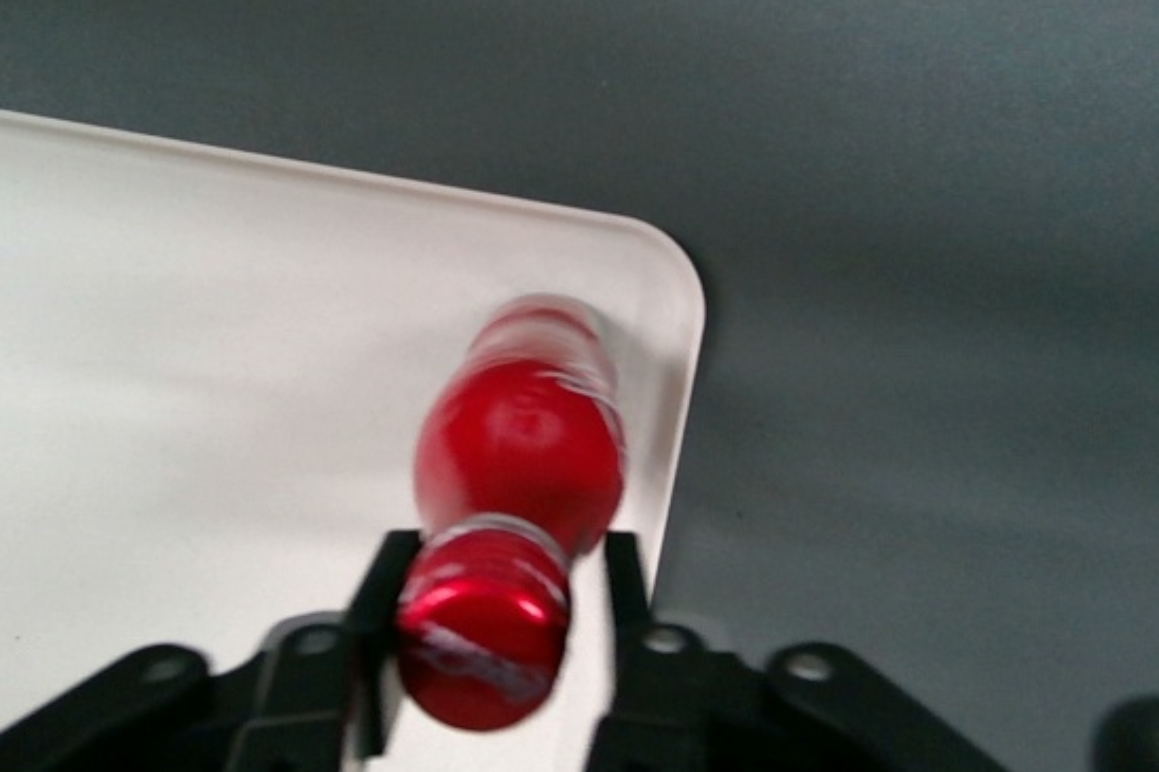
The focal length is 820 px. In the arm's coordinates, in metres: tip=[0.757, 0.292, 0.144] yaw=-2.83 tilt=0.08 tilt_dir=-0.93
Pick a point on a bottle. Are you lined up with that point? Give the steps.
Bottle: pixel (521, 447)
Spot straight below the gripper: (498, 577)
Error right in the picture ~ 0.003 m
Error up in the picture ~ 0.020 m
Picture right, in the arm's axes = (cos(yaw), sin(yaw)) = (cos(-2.83), sin(-2.83)) = (-0.952, -0.307)
Picture up, in the arm's axes = (-sin(yaw), cos(yaw)) = (0.307, -0.952)
Move = error right * picture right + error up * picture up = 0.003 * (-0.952, -0.307) + 0.020 * (0.307, -0.952) = (0.003, -0.020) m
New position = tip + move = (0.757, 0.292) + (0.003, -0.020) = (0.760, 0.272) m
Length of the move = sqrt(0.003**2 + (-0.020)**2) = 0.02022 m
Lined up (within 0.02 m)? 0.02022 >= 0.02, so no
